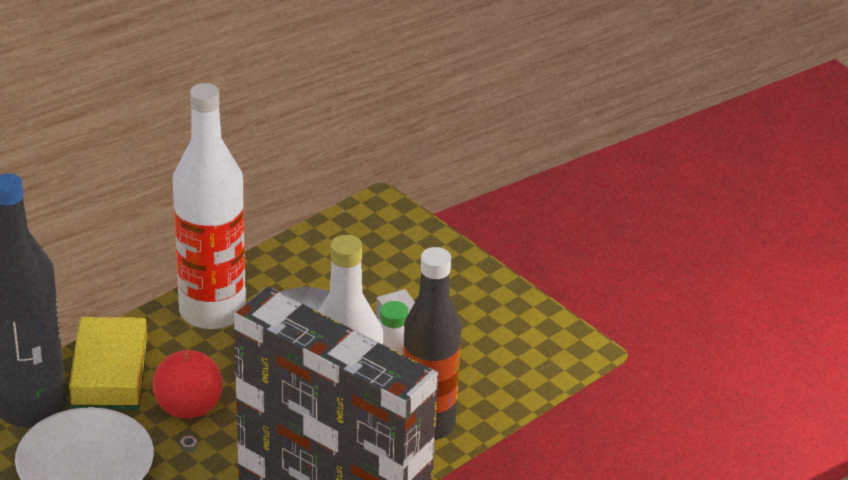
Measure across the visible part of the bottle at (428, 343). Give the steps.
Actual span ~ 5.8 cm
Endpoints: (403, 343), (459, 343)
Apparent span = 459 - 403 = 56 px
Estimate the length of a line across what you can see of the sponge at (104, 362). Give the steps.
Actual span ~ 7.7 cm
Endpoints: (73, 362), (144, 364)
Apparent span = sqrt((144 - 73)**2 + (364 - 362)**2) = 71 px
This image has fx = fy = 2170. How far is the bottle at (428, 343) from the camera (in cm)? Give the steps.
Distance = focal length * actual span / apparent span = 2170 * 5.8 / 56 = 224.8 cm
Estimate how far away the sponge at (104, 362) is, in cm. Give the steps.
Distance = focal length * actual span / apparent span = 2170 * 7.7 / 71 = 235.3 cm
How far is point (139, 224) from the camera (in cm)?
378.9
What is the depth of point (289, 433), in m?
2.076
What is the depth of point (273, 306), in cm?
203.9
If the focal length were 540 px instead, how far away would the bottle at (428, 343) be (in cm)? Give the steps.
Distance = focal length * actual span / apparent span = 540 * 5.8 / 56 = 55.9 cm
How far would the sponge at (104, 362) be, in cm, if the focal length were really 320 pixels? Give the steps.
Distance = focal length * actual span / apparent span = 320 * 7.7 / 71 = 34.7 cm
